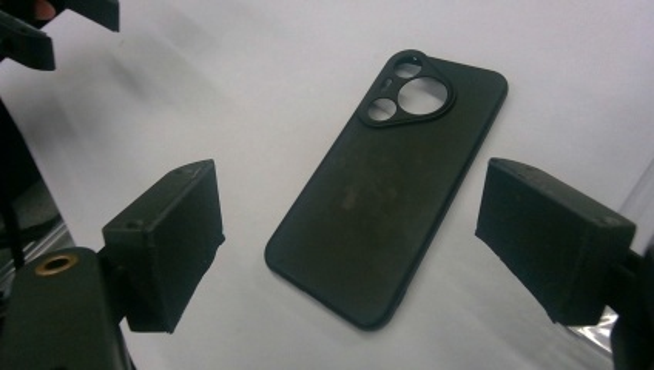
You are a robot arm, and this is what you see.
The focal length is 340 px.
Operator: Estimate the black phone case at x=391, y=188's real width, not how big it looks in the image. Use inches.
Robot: The black phone case at x=391, y=188 has a width of 2.9 in.
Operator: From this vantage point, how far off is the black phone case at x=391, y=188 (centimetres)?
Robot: The camera sees the black phone case at x=391, y=188 at a depth of 17.8 cm.
